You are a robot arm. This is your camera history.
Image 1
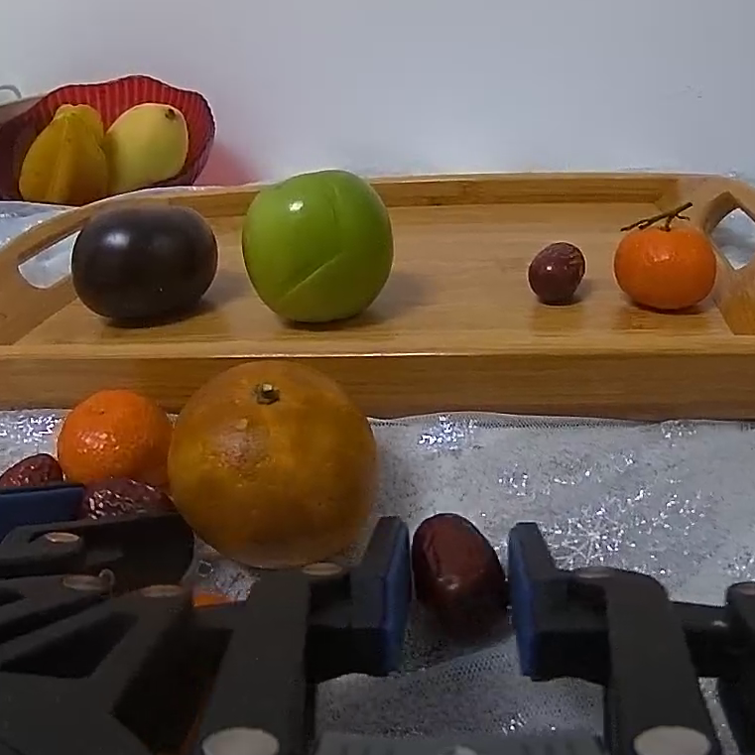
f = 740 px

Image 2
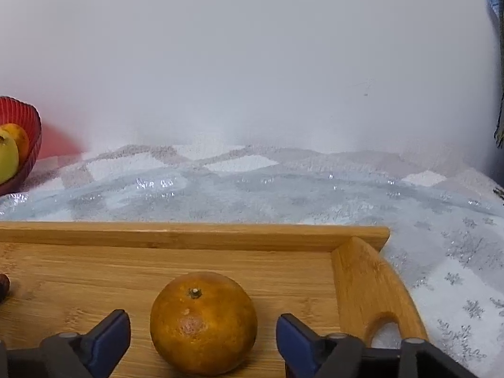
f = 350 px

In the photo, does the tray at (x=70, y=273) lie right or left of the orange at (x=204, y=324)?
left
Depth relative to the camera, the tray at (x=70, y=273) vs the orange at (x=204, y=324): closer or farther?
farther
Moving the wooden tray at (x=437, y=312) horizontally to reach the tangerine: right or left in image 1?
left
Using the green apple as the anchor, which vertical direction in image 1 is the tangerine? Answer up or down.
down
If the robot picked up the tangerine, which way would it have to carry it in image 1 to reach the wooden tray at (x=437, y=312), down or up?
up
